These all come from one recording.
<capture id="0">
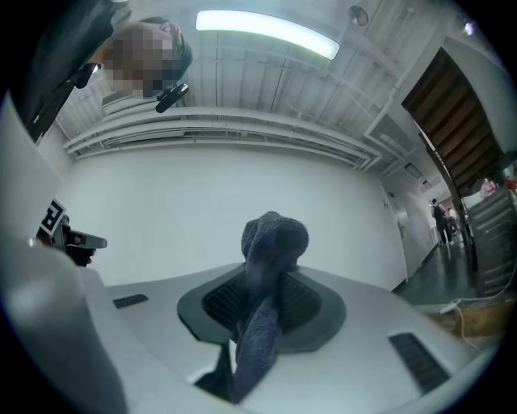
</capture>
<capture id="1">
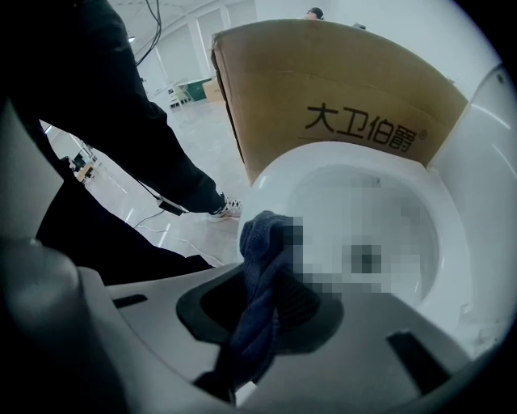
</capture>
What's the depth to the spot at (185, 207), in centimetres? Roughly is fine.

Around 41 cm.

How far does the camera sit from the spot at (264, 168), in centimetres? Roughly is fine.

I'd estimate 48 cm.

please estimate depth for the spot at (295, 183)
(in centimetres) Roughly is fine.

Roughly 19 cm from the viewpoint.

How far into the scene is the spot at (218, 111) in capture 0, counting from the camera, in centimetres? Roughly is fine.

Its depth is about 107 cm.

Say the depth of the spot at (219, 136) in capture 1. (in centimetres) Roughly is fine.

It's 110 cm away.

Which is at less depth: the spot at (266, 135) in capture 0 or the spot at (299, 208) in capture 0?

The nearer one is the spot at (299, 208) in capture 0.

